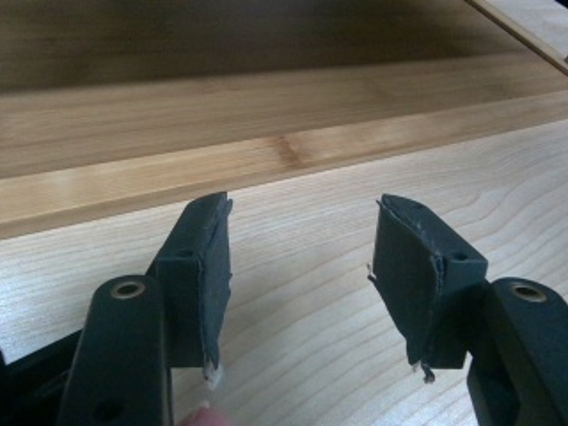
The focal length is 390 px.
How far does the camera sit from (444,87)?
0.275 meters

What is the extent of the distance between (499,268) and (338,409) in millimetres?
108

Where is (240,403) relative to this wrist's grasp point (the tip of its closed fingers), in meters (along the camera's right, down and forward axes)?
(-0.019, 0.053, 0.008)

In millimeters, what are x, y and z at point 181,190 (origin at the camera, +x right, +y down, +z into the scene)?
(-43, -9, 162)

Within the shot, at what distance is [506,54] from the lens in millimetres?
337

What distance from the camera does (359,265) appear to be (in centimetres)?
16.7

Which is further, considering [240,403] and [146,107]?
[146,107]

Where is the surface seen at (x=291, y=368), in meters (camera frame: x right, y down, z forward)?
(0.003, 0.054, 0.133)

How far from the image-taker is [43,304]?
126mm

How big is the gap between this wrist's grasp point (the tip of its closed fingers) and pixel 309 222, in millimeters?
62

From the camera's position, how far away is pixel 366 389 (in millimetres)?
134

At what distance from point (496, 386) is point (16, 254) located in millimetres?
149

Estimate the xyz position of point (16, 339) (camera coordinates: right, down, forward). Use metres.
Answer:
(-0.084, 0.040, 0.117)

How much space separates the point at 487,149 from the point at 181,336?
0.235 meters

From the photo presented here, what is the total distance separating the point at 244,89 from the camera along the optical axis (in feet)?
0.719

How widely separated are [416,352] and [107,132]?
0.158 m

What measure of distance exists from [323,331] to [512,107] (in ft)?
0.726

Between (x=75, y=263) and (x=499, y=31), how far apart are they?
1.331ft

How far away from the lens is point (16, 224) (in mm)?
134

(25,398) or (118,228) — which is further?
(118,228)

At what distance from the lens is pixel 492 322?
0.226 feet

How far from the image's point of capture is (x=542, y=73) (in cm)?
32.7

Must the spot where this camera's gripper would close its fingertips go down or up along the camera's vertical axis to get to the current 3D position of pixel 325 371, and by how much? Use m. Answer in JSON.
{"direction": "down", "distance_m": 0.048}

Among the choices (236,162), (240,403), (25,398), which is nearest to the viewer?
(25,398)

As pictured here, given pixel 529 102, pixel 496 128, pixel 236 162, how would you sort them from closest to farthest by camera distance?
pixel 236 162 < pixel 496 128 < pixel 529 102

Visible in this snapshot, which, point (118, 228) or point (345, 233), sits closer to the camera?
point (118, 228)

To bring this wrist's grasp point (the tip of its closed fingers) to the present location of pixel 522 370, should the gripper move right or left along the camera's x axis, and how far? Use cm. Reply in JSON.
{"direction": "right", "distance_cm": 3.0}
